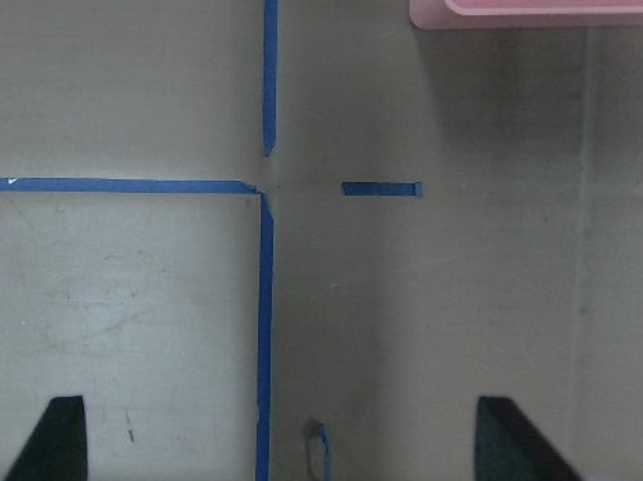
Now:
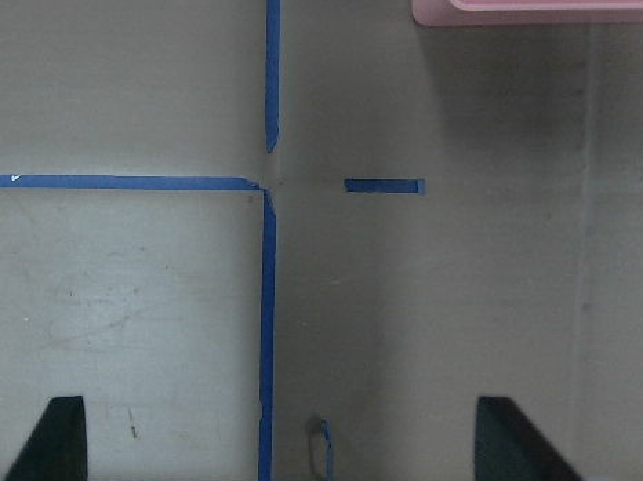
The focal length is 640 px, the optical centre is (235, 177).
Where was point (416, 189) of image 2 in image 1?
[413, 192]
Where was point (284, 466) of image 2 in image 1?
[282, 469]
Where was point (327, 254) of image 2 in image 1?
[325, 257]
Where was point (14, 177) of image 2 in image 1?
[11, 180]
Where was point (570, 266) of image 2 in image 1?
[568, 269]
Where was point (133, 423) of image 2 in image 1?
[130, 427]
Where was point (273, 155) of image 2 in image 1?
[271, 158]
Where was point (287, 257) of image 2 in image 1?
[285, 260]
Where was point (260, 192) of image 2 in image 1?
[257, 195]
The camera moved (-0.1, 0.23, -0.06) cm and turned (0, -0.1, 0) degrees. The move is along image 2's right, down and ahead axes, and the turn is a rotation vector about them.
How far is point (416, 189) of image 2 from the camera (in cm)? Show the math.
In image 1: (413, 192)
Lens distortion: small
With the camera's turn undone = (413, 192) rotated by (0, 0.1, 0) degrees = (414, 192)
Parallax in y = 192 − 189 = 3 px, too small to triangulate
Depth ≈ 48.4 cm
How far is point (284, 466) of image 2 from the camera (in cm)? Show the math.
In image 1: (282, 469)
Lens distortion: small
With the camera's turn undone = (282, 469) rotated by (0, 0.1, 0) degrees = (283, 469)
Parallax in y = 469 − 466 = 3 px, too small to triangulate
Depth ≈ 49.7 cm
